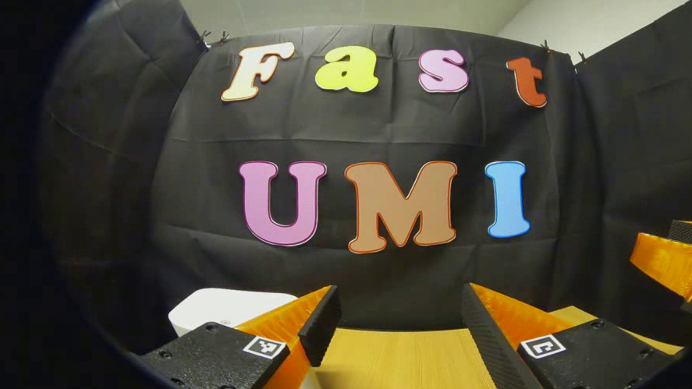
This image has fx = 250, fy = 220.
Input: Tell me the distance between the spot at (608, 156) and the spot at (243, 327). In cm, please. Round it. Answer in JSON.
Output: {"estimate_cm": 98}
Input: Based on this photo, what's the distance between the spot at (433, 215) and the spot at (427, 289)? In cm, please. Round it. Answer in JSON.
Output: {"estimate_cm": 28}
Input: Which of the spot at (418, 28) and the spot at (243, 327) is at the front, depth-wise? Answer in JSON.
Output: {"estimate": "spot at (243, 327)"}
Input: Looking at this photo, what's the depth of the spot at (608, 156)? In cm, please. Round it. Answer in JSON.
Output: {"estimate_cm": 45}
